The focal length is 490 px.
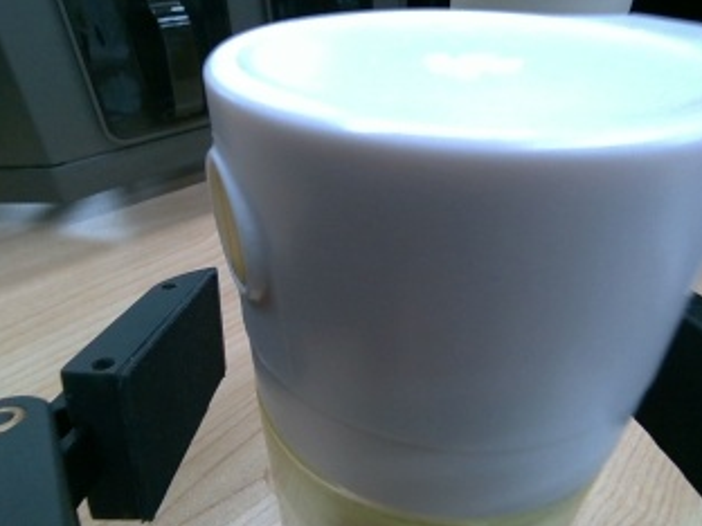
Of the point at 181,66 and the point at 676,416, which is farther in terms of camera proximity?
the point at 181,66

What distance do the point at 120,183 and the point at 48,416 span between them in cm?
25.6

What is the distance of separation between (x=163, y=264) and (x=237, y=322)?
6.6 cm

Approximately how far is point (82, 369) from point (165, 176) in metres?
0.305

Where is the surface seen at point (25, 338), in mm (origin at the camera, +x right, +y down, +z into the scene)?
(-137, 32, 208)

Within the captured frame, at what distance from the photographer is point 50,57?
242mm

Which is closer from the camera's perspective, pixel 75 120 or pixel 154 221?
pixel 75 120

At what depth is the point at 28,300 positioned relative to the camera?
0.232m

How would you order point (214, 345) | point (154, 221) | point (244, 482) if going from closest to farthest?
point (214, 345) < point (244, 482) < point (154, 221)

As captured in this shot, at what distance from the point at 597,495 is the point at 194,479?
0.128 meters

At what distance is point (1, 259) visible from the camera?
0.262 meters

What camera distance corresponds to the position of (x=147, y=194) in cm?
32.2

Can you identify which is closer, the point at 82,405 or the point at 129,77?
the point at 82,405

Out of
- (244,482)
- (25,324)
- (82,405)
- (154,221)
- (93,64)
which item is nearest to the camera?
(82,405)

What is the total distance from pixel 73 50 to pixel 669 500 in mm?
315

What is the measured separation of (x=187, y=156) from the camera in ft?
1.012

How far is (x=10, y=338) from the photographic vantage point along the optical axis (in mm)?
207

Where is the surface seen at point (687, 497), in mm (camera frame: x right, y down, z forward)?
(106, 74, 149)

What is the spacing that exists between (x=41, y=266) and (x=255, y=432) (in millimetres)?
164

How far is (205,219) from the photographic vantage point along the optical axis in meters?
0.294

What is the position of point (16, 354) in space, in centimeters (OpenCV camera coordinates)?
(-13.5, 3.7, 20.0)

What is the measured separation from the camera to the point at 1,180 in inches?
10.63

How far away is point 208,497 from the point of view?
0.496 feet
